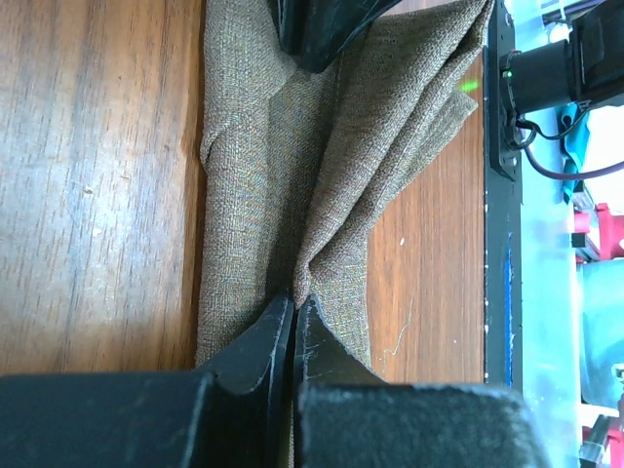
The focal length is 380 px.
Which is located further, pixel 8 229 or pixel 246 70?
pixel 246 70

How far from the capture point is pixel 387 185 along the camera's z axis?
0.133 metres

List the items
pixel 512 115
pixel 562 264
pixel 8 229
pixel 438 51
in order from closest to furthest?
pixel 8 229
pixel 438 51
pixel 512 115
pixel 562 264

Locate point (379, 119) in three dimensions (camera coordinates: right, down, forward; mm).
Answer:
(21, -40, 128)

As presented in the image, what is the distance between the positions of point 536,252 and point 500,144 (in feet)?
0.655

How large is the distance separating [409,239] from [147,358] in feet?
0.573

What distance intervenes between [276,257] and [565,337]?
66.5 cm

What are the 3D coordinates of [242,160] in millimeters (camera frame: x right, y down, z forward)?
(-26, -26, 129)

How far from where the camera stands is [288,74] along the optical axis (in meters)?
0.153

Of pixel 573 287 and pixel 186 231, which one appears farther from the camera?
pixel 573 287

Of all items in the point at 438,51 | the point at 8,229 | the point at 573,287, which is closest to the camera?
the point at 8,229

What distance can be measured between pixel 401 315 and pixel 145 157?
17.2 cm

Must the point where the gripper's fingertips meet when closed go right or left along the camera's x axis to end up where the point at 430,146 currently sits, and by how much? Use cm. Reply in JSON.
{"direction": "right", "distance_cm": 5.1}

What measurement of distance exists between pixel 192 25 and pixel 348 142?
0.222 feet

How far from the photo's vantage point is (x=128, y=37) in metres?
0.114

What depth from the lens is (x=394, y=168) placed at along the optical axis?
13.2 cm

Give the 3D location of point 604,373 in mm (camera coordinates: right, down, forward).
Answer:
(677, 324, 891)

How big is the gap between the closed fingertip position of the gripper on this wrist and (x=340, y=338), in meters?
0.030

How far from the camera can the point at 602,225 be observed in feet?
3.070

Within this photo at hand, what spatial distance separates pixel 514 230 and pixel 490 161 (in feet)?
0.310

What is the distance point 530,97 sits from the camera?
1.275ft

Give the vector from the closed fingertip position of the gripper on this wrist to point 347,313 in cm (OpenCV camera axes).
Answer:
(2.1, 0.9, 2.0)

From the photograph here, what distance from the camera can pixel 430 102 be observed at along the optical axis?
5.14 inches

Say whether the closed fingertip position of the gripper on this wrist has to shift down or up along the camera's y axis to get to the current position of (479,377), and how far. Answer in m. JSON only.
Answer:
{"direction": "down", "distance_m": 0.100}

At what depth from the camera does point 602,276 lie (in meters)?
0.879

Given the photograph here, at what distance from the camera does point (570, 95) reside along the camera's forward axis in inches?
14.50

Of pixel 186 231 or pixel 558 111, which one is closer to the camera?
pixel 186 231
